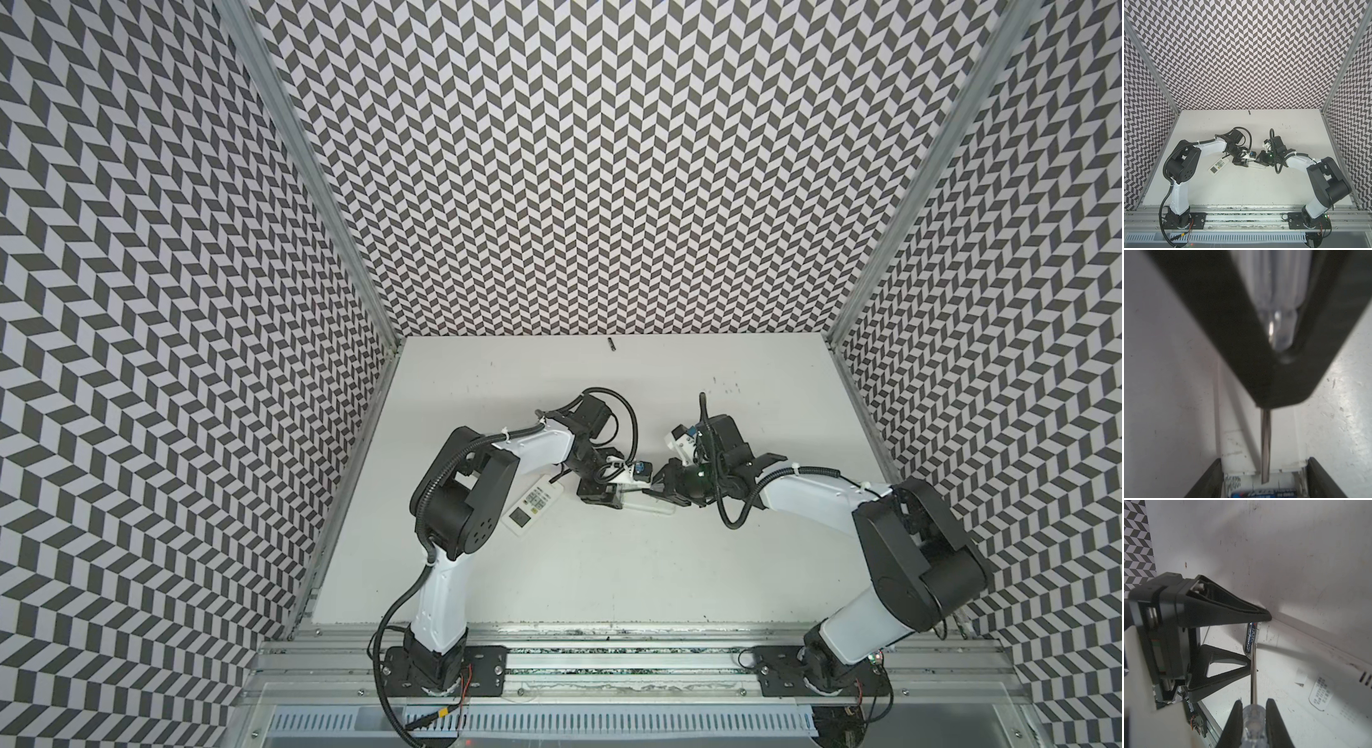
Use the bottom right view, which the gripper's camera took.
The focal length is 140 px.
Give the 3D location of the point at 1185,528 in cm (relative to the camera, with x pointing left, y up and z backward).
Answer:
(11.9, 17.0, -27.4)

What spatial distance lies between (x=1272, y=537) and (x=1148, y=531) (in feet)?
2.151

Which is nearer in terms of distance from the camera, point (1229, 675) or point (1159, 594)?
point (1159, 594)

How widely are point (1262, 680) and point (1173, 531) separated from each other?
0.360 meters

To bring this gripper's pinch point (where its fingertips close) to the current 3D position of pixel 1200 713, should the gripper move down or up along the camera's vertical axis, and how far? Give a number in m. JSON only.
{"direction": "down", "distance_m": 0.182}

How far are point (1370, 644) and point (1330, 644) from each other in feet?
0.076

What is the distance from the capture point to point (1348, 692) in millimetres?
96

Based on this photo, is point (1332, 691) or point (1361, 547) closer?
point (1361, 547)

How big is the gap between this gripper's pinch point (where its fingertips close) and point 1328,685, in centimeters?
6.5

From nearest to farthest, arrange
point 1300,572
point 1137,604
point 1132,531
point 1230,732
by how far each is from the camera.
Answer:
point 1230,732 → point 1137,604 → point 1300,572 → point 1132,531

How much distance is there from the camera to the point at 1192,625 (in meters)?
0.102

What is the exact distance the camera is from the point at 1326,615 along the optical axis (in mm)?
99

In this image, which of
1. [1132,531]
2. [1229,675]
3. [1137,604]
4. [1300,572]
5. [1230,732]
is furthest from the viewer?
[1132,531]

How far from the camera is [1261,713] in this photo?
77 millimetres

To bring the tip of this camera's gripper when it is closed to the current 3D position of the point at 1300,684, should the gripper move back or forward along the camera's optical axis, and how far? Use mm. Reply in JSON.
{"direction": "forward", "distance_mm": 33}

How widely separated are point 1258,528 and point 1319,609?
3.64 inches

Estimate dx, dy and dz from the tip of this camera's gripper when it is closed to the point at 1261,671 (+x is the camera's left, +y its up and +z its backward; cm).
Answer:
(-1.6, 0.1, -7.2)

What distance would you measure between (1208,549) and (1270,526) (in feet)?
0.408

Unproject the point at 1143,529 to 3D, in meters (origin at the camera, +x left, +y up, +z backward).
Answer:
(0.399, 0.336, -0.552)

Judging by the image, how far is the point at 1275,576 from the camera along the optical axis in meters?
0.128

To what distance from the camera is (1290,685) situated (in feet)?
0.440

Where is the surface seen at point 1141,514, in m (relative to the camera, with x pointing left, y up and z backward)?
(0.395, 0.379, -0.542)

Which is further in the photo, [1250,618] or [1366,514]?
[1250,618]

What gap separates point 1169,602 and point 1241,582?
3.67 inches

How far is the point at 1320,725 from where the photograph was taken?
0.118m

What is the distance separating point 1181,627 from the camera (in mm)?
105

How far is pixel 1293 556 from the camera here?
4.41 inches
